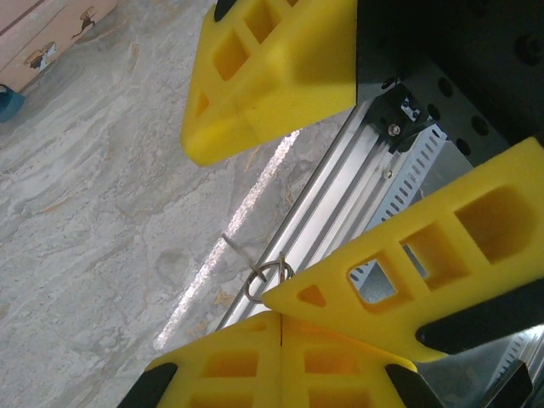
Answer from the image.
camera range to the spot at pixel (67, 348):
28 centimetres
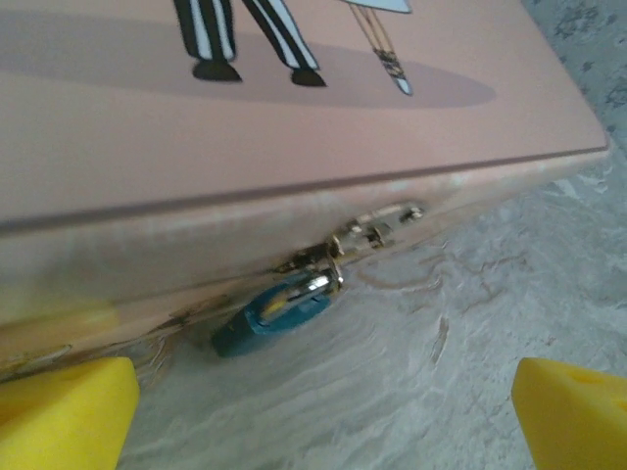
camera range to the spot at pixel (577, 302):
25 centimetres
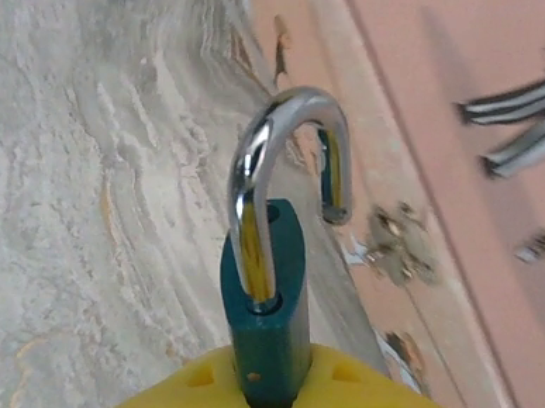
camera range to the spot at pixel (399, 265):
17 centimetres
